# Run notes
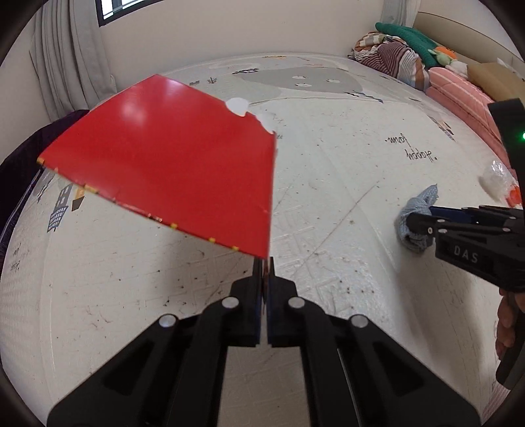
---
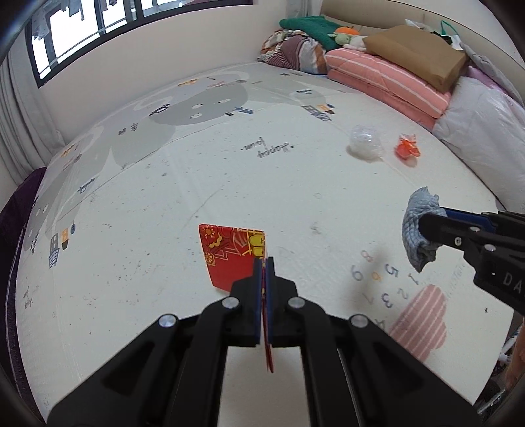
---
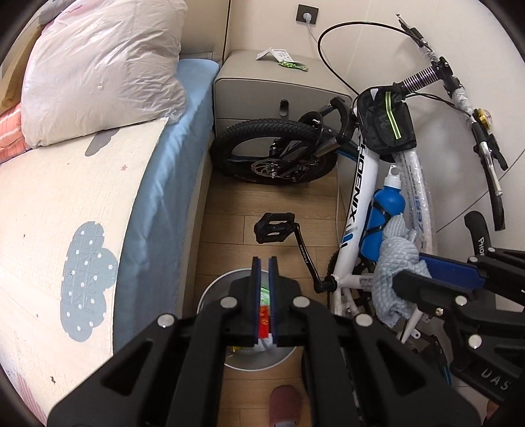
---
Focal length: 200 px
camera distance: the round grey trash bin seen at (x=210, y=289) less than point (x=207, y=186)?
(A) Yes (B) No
(A)
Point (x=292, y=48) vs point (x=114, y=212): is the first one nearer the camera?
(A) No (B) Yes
(A)
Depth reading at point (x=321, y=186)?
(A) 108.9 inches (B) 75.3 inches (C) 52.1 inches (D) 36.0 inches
(D)
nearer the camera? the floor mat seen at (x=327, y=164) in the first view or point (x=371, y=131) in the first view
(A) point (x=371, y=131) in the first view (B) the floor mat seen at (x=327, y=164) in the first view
(B)
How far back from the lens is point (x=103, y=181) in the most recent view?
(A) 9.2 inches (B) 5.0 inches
(A)
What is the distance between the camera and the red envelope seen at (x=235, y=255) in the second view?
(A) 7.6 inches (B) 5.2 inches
(A)
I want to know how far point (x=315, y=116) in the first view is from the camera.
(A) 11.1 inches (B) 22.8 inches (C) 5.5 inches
(A)
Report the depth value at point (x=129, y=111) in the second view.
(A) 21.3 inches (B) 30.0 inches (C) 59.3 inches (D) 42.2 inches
(B)
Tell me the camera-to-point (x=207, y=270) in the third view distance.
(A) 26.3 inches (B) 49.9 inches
(A)
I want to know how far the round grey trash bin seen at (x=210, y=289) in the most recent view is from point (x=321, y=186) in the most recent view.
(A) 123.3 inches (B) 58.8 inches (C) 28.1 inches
(C)
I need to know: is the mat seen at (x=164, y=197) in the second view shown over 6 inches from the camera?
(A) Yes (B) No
(A)
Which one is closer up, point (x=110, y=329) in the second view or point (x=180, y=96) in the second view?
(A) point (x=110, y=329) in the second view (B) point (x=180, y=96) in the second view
(A)
